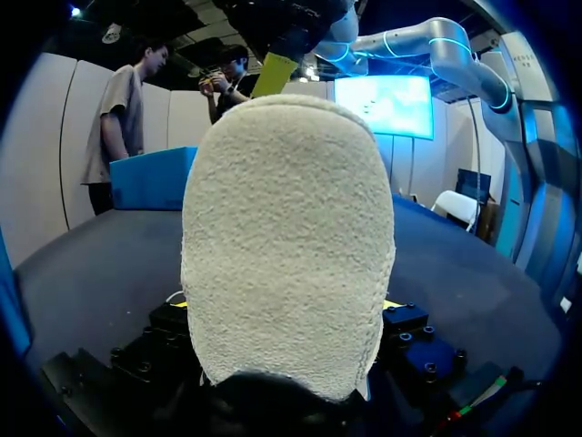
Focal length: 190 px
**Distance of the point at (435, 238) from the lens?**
0.276 meters

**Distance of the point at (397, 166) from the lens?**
1.921 meters

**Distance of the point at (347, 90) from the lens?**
1.652 meters

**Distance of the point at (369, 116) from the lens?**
1.610 meters

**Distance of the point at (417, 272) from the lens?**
0.181 meters

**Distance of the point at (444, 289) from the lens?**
0.147 meters

